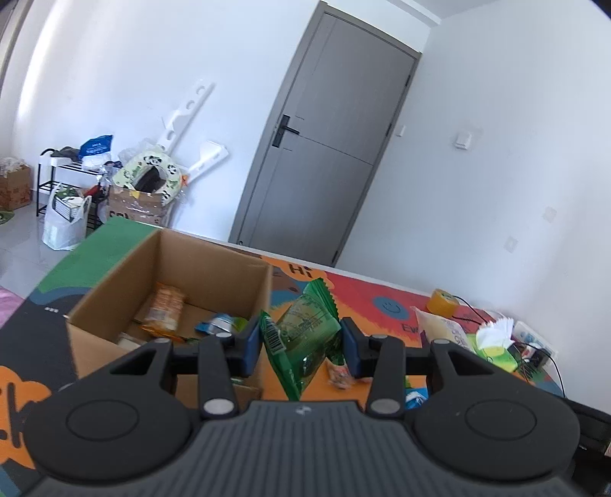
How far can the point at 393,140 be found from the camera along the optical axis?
1886 millimetres

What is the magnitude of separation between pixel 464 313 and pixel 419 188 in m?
0.95

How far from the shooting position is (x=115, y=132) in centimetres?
154.9

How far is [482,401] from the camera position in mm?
54

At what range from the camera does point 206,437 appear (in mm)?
47

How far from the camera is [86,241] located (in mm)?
393

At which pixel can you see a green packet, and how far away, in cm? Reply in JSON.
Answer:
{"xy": [301, 336], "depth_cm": 13.0}

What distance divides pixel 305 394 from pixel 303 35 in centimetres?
205.4

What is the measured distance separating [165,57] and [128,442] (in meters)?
2.13

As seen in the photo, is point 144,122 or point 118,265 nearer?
point 118,265

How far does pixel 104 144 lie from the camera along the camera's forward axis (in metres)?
1.51

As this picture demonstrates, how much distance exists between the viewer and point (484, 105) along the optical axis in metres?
1.05

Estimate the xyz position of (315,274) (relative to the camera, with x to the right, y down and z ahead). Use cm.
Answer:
(3.0, 4.1, 63.2)

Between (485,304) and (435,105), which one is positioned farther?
(435,105)

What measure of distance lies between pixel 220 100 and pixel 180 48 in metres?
0.51

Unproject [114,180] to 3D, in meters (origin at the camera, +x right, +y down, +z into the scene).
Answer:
(-1.121, -0.450, 1.388)

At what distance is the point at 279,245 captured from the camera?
2180mm

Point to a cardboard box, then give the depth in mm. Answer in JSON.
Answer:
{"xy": [216, 270], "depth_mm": 350}

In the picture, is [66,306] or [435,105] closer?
[66,306]
